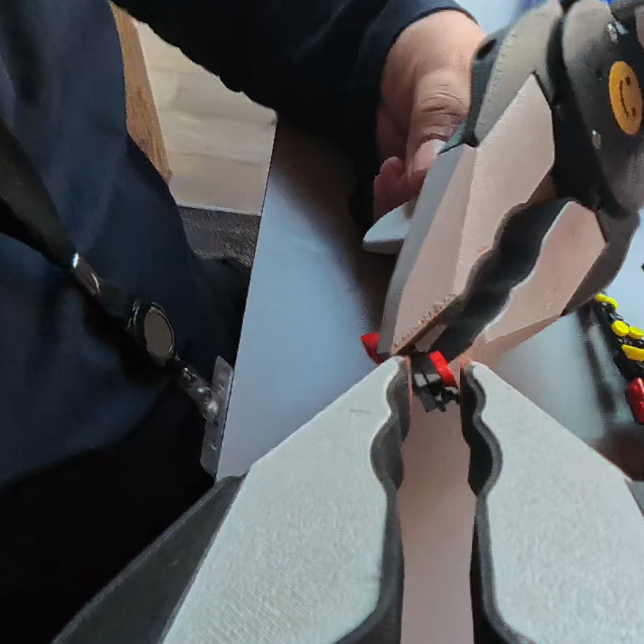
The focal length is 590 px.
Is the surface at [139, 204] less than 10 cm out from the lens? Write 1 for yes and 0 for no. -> 0
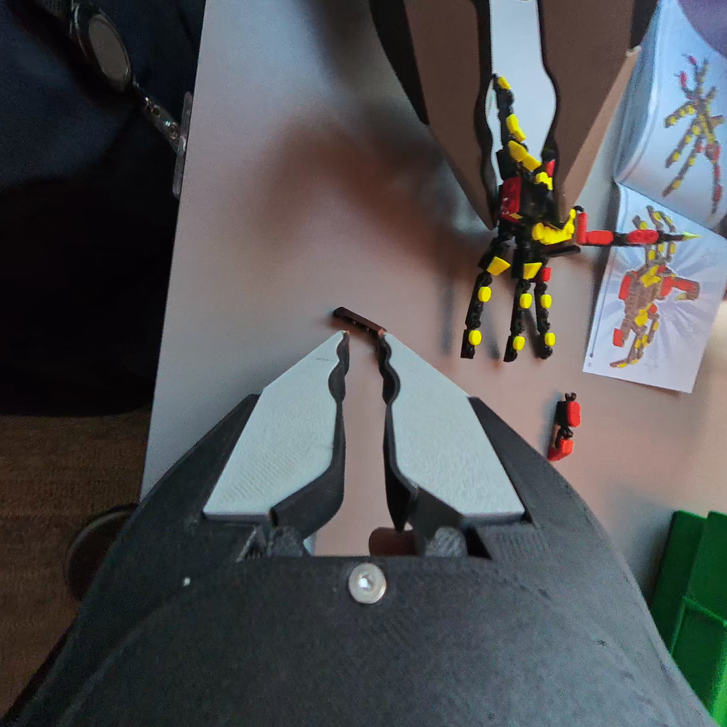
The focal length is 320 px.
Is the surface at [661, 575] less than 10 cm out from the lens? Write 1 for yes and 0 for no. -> 0
